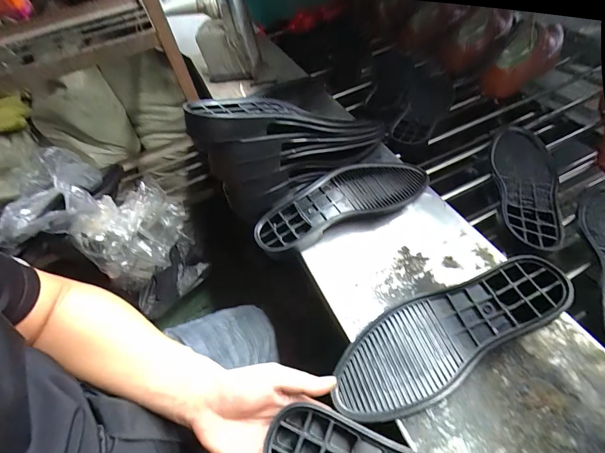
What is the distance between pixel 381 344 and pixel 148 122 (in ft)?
4.02

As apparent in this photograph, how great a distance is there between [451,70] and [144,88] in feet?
3.34

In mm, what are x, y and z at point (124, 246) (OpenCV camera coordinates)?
(-485, 54, 830)

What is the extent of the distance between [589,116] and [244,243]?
3.248 feet

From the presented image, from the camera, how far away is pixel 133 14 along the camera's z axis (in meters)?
0.80

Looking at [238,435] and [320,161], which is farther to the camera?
[320,161]

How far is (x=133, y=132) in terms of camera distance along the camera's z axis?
1.14 meters

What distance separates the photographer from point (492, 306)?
0.35m

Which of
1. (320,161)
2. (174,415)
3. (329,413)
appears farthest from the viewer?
(320,161)

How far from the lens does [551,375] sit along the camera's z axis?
0.31m

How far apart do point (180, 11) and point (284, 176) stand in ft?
2.29

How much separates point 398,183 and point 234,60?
1.778ft

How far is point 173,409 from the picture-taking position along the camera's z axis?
31.8cm

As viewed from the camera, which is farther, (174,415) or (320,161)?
(320,161)

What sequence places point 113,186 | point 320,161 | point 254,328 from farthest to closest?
point 113,186, point 254,328, point 320,161

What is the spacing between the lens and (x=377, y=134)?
0.49 meters

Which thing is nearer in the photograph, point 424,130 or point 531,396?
point 531,396

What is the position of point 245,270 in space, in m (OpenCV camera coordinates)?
(-0.223, 0.173, 1.193)

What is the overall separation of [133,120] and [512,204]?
1.30 m

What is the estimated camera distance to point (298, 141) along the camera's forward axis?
42.5 centimetres

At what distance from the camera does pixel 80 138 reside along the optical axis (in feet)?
3.43

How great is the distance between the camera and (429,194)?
47.8cm

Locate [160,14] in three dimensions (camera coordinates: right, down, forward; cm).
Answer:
(-25.8, -38.5, 55.3)
